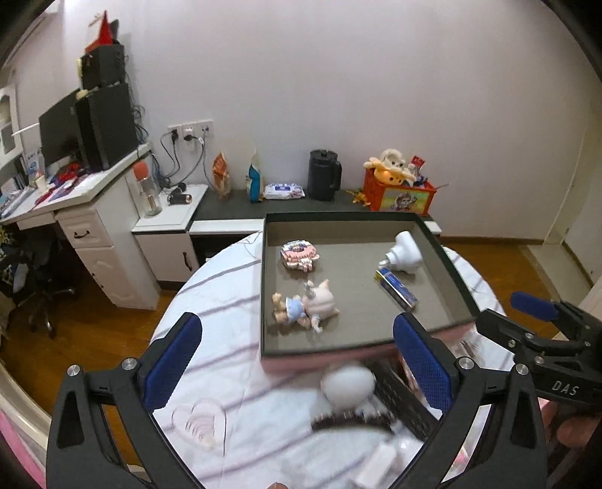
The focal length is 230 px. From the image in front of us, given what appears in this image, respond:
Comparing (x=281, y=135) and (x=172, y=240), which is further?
(x=281, y=135)

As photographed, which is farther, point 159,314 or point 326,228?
point 159,314

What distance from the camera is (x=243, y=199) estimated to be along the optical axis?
1.119 meters

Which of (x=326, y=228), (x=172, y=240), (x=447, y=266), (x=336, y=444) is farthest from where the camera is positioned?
(x=172, y=240)

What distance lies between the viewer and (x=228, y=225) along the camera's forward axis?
0.970m

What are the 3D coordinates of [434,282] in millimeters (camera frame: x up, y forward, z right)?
(-59, 335, 232)

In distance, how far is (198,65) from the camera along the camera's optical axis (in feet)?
2.498

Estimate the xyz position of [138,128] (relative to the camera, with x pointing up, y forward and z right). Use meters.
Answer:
(0.632, 0.903, -0.830)

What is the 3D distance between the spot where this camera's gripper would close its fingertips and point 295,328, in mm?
167

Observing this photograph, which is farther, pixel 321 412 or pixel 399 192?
pixel 399 192

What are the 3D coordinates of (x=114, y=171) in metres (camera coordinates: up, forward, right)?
(0.319, 0.722, -0.761)

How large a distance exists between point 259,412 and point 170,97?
126.0cm

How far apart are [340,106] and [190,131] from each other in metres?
0.742

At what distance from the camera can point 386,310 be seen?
30.3cm

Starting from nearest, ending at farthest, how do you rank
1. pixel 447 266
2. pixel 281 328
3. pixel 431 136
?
pixel 281 328 → pixel 447 266 → pixel 431 136

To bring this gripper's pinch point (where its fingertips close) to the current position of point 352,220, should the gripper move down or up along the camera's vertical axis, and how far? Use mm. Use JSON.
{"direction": "up", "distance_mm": 82}

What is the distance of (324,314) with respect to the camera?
0.276 meters

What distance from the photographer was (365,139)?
1057mm

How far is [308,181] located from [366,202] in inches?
12.25

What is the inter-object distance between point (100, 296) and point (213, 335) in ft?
4.725

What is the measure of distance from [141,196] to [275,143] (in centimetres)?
70.0

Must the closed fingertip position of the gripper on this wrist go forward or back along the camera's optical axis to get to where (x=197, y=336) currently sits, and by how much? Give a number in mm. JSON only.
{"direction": "back", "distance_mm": 29}

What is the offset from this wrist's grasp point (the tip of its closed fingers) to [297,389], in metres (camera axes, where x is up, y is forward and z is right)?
(-0.124, 0.094, 0.002)

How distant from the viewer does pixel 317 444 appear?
0.175 meters

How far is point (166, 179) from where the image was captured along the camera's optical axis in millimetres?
1122

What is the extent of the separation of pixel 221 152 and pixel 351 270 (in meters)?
0.998

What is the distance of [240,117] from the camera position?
0.967 metres
